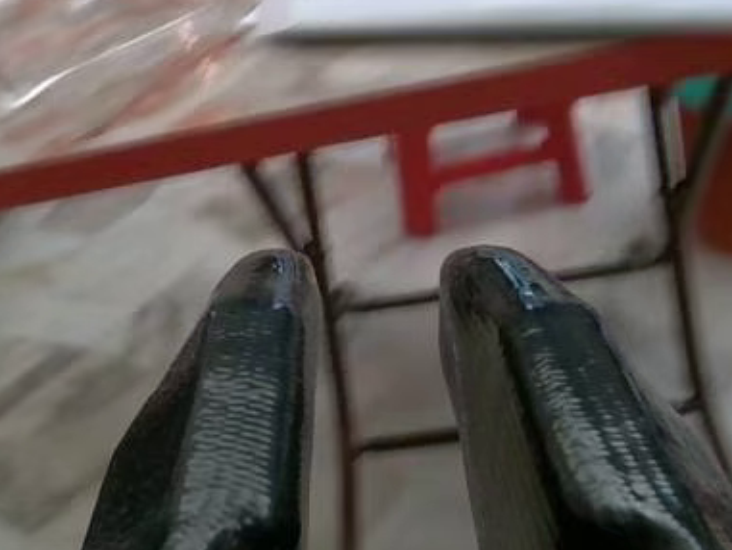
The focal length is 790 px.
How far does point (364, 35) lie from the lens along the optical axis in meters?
0.305

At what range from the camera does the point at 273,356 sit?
0.069 metres

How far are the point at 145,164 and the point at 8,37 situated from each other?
0.237 m

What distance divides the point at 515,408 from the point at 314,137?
0.223 metres

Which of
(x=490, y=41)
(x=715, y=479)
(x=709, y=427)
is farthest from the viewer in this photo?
(x=709, y=427)

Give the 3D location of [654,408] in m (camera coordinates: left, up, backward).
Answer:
(-0.024, -0.011, -0.066)

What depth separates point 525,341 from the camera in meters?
0.072

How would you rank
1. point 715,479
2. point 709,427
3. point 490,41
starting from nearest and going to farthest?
point 715,479, point 490,41, point 709,427

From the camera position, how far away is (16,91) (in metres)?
0.374

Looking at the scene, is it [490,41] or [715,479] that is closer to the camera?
[715,479]

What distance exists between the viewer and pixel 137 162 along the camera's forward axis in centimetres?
29.1

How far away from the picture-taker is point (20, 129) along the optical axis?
33.4 cm

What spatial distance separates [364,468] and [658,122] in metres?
0.563

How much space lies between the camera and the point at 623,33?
258 millimetres

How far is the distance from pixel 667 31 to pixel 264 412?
23.4 centimetres

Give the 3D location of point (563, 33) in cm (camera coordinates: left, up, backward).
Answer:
(-6.9, 8.4, -26.8)

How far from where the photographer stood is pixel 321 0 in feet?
1.057

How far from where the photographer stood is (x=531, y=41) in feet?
0.904

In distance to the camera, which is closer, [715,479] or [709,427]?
[715,479]

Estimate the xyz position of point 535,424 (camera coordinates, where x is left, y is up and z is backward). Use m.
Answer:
(-0.014, -0.012, -0.064)

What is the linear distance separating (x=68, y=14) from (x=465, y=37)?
28.8 cm

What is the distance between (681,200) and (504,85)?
1.810ft
